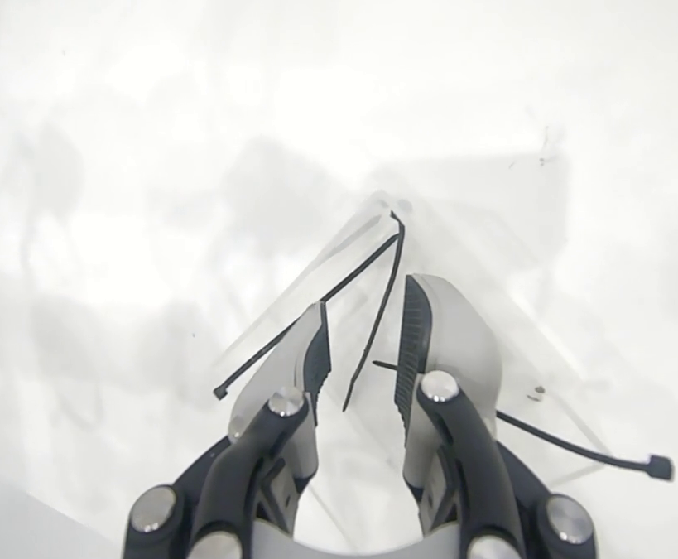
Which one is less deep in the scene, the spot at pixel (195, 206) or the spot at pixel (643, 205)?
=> spot at pixel (643, 205)
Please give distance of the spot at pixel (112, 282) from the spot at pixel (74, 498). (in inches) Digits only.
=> 7.9
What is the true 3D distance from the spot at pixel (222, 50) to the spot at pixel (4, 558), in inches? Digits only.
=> 131.6
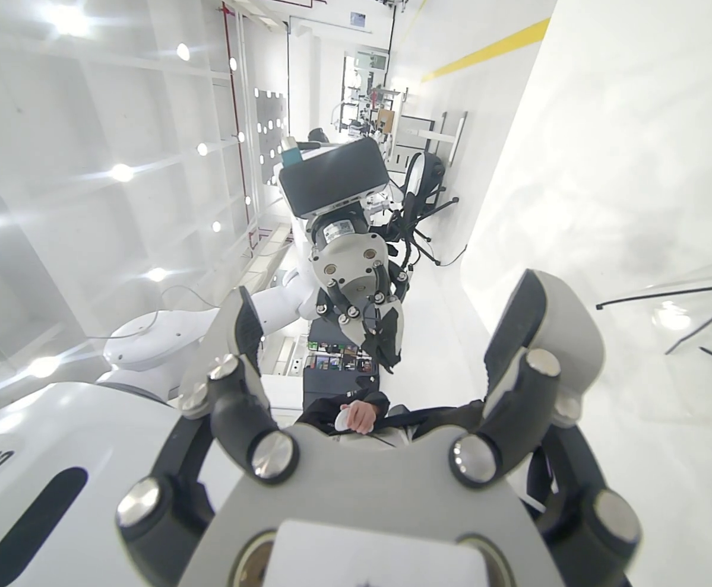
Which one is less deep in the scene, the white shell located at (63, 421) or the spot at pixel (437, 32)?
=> white shell located at (63, 421)
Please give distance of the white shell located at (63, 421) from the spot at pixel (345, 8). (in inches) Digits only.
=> 319.6
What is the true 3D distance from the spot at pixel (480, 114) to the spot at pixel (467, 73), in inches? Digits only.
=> 27.8
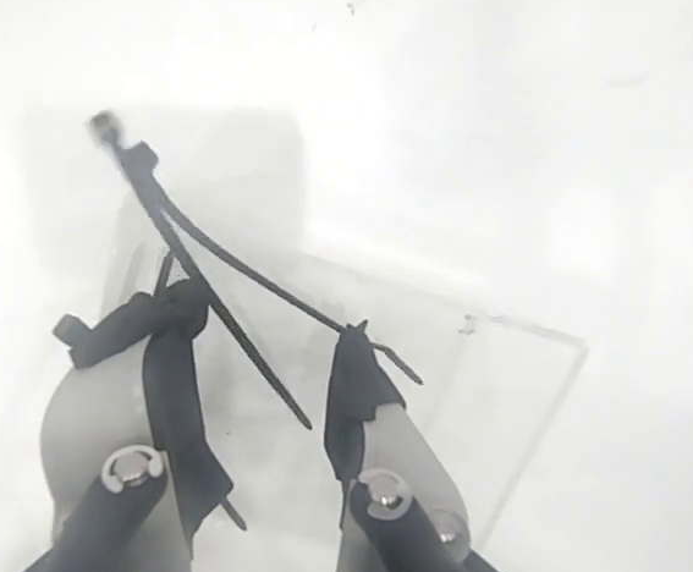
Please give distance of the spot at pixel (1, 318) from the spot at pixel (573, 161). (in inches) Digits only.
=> 6.0
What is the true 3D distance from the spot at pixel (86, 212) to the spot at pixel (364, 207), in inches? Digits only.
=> 2.8
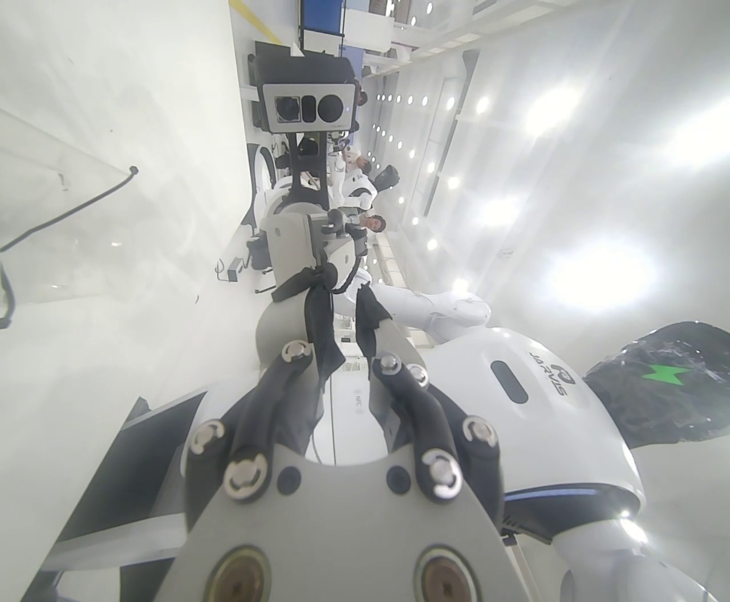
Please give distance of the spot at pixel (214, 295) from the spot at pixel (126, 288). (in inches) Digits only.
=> 76.9
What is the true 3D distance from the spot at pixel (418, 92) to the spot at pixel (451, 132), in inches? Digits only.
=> 57.3
